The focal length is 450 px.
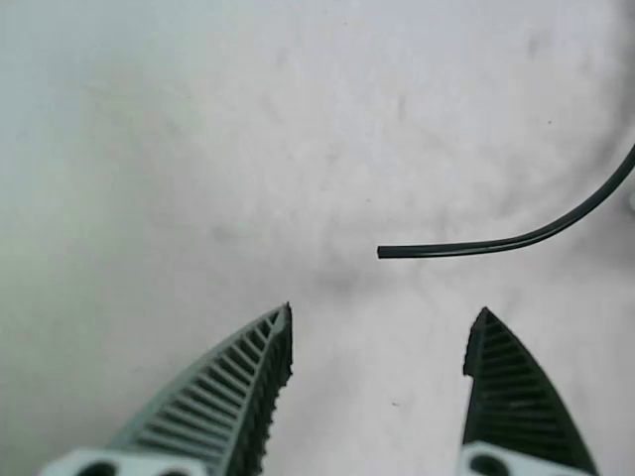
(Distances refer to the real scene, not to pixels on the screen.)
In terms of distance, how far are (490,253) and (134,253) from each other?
0.132 meters

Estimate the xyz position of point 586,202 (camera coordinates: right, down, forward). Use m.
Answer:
(0.092, -0.012, 0.153)

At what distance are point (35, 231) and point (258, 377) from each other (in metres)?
0.132

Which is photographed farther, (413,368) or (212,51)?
(212,51)

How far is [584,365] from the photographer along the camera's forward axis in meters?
0.159

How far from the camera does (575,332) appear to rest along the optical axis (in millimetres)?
160

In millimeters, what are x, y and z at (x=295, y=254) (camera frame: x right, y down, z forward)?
(-8, 6, 164)

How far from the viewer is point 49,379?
16.5cm

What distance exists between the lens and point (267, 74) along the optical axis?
6.94 inches

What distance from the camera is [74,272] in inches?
6.72

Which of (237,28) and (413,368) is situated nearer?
(413,368)

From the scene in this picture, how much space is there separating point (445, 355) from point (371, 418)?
0.110 ft

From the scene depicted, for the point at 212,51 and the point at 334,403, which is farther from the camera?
the point at 212,51

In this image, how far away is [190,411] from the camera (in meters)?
0.085

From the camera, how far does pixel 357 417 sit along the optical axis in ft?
0.501

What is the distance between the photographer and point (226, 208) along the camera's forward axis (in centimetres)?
16.9

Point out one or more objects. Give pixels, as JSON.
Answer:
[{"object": "black cord", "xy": [496, 244]}]

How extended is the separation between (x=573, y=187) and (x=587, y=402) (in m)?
0.076
